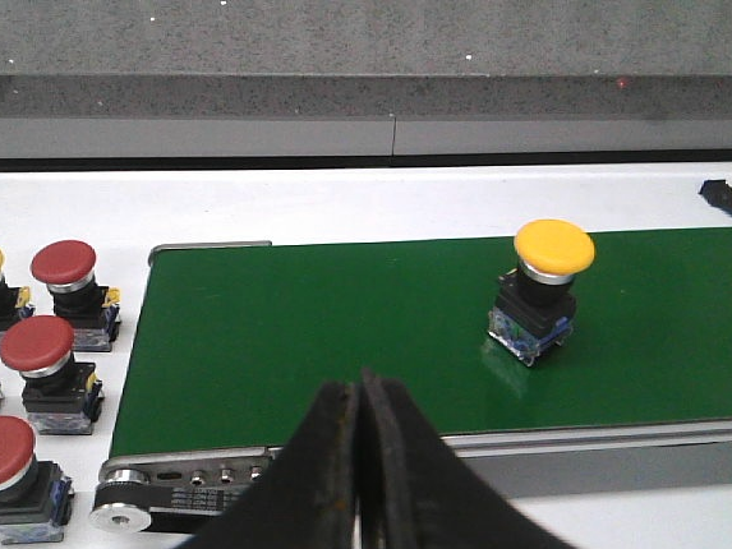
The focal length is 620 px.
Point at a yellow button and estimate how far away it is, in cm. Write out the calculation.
Location: (555, 245)
Opposite edges: (515, 247), (593, 247)
Size in pixels = 593 - 515 = 78 px
Actual size ≈ 3.7 cm
Depth = focal length * actual size / size in pixels = 620 * 3.7 / 78 = 29.4 cm
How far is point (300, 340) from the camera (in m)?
0.36
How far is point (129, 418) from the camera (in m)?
0.32
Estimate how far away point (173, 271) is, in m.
0.40
